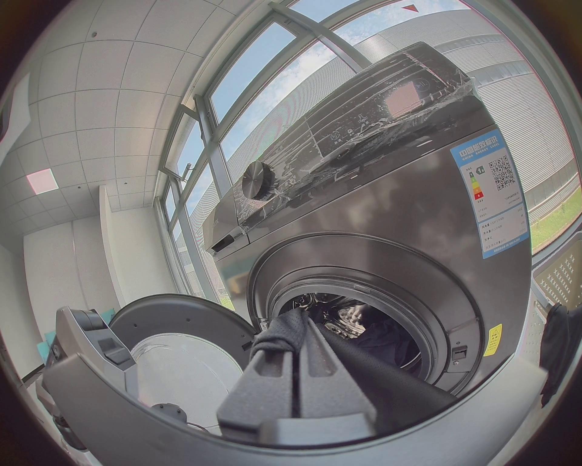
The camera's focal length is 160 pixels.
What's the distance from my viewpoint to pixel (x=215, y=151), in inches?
59.1 in.

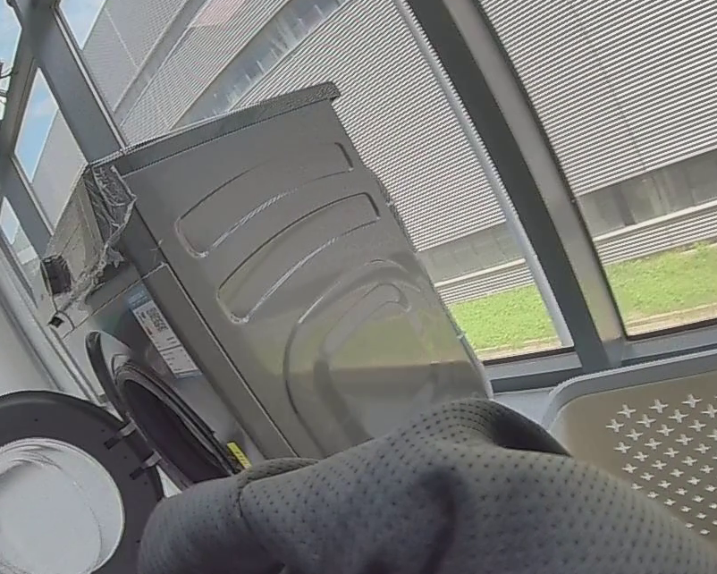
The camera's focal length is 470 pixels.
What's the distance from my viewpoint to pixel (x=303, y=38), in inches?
42.0 in.

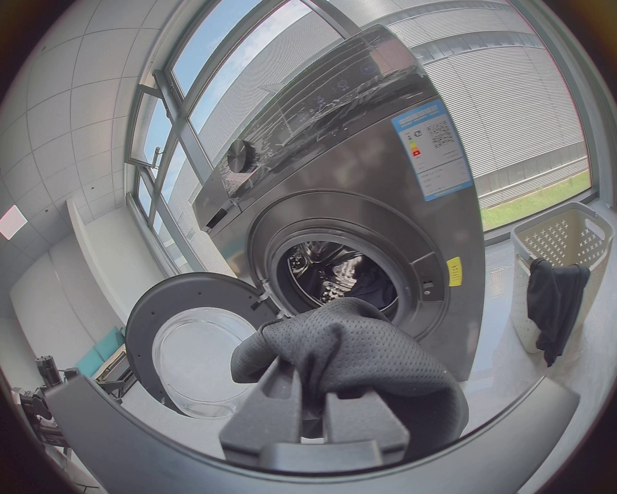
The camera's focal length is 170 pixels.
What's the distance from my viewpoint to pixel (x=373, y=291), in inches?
18.7 in.

